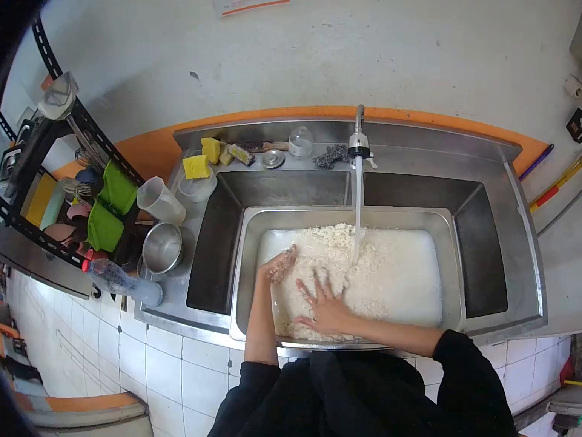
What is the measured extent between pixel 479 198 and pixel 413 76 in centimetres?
54.9

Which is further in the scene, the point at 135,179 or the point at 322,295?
the point at 135,179

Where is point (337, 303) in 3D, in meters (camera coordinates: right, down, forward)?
(0.102, 0.191, 0.487)

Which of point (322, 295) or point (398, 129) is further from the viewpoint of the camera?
point (398, 129)

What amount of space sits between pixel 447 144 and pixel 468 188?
8.67 inches

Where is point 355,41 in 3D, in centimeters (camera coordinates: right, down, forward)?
(15.0, -47.6, 46.6)

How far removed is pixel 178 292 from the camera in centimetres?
65.6

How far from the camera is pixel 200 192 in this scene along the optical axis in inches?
31.01

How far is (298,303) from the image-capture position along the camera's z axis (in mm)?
504

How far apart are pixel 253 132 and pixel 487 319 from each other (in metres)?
1.05

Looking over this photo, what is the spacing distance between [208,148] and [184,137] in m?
0.21

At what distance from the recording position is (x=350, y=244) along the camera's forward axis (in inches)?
22.81

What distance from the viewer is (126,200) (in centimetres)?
65.2

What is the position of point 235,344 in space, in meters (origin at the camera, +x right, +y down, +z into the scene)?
(-0.163, 0.343, 0.558)

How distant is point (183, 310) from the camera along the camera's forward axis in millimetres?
629

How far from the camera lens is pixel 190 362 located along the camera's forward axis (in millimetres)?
1291

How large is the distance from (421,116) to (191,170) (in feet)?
2.78

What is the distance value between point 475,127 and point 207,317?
3.793 ft

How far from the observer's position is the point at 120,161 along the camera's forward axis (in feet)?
2.10

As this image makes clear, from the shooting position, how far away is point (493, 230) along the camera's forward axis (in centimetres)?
59.0
